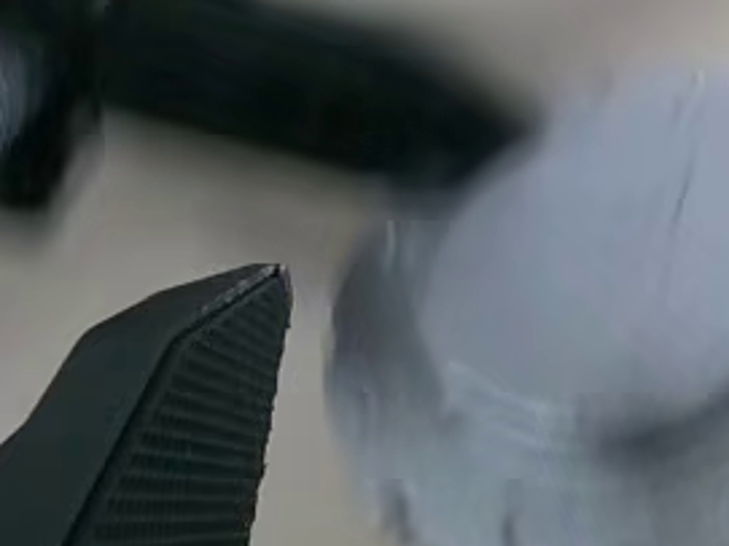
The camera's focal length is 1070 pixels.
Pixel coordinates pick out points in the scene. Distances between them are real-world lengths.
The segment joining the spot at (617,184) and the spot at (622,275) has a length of 0.018 m.
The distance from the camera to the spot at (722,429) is 0.142 m.
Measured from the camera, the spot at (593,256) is 0.160 m away.
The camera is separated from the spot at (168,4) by 0.164 m.
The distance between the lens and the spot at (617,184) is 0.167 m.
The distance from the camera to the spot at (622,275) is 0.157 m.
